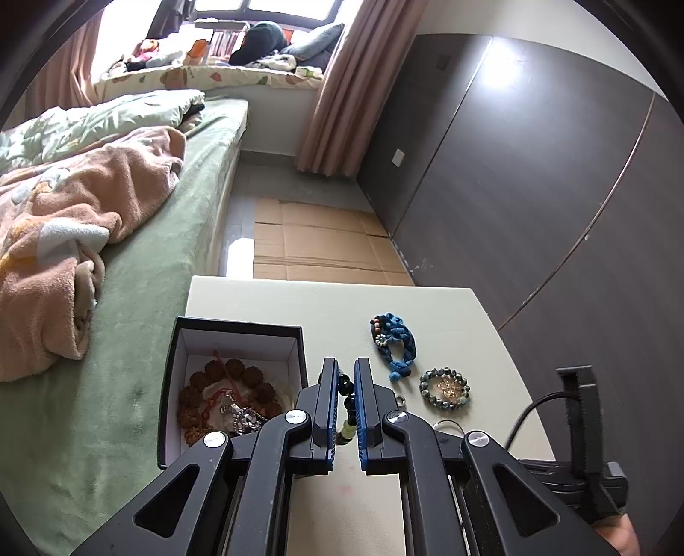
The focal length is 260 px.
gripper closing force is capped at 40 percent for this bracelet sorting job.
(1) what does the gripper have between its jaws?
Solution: a dark beaded bracelet
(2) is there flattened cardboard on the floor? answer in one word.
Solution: yes
(3) When you look at this photo, can you tell me which of the two, point (x=469, y=123) or the green bed near (x=141, y=300), is positioned farther away from the camera that took it?
Solution: Point (x=469, y=123)
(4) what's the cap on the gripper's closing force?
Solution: 40 percent
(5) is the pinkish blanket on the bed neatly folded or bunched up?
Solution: the pinkish blanket is bunched up in a loose heap.
